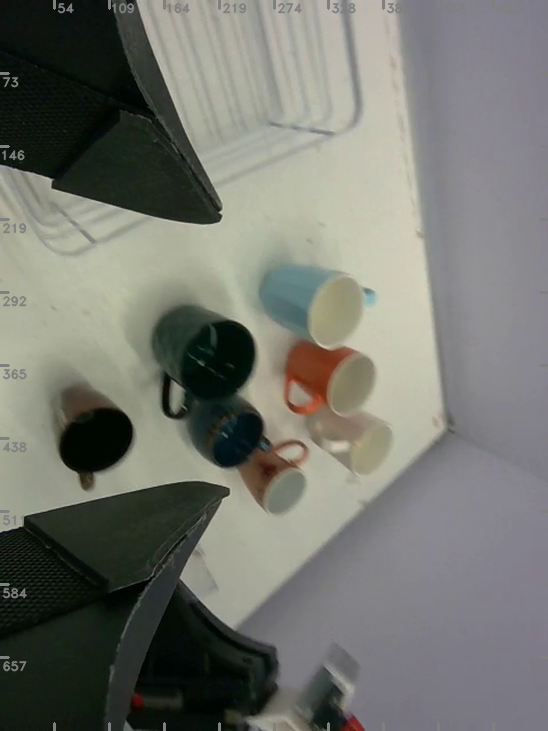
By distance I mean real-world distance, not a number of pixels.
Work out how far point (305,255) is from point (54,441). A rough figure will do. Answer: 0.37 m
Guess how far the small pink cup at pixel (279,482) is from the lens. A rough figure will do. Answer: 0.57 m
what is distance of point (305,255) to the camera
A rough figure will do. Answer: 0.57 m
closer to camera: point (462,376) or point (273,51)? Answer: Point (273,51)
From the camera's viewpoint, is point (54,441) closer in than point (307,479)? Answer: Yes
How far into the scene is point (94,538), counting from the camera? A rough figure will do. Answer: 0.09 m
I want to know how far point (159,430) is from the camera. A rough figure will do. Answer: 0.53 m
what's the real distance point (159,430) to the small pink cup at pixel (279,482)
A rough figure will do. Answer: 0.17 m
